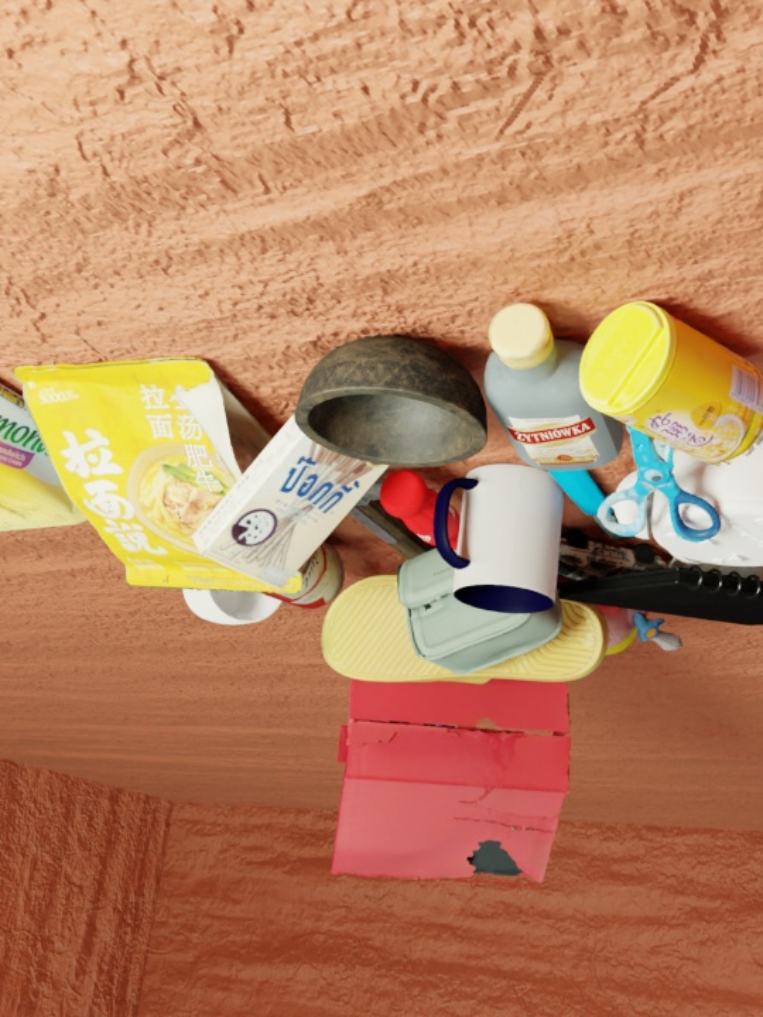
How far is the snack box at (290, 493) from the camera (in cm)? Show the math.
Edges: (196, 546), (386, 466)
Physical size: about 14.7 cm
Size in the image = sqrt((386 - 196)^2 + (546 - 466)^2) = 206 px
Focal length: about 1300 px
Depth = focal length * physical size / size in the image = 1300 * 14.7 / 206 = 92.8 cm
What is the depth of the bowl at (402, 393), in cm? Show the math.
Edges: (295, 406), (486, 406)
Physical size: about 12.0 cm
Size in the image = 486 - 295 = 191 px
Depth = focal length * physical size / size in the image = 1300 * 12.0 / 191 = 81.7 cm
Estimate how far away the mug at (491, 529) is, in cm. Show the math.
Edges: (498, 464), (498, 611)
Physical size: about 11.4 cm
Size in the image = 611 - 464 = 147 px
Depth = focal length * physical size / size in the image = 1300 * 11.4 / 147 = 100.8 cm
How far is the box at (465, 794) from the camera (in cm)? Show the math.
Edges: (341, 783), (568, 781)
Physical size: about 21.5 cm
Size in the image = sqrt((568 - 341)^2 + (783 - 781)^2) = 227 px
Depth = focal length * physical size / size in the image = 1300 * 21.5 / 227 = 123.1 cm
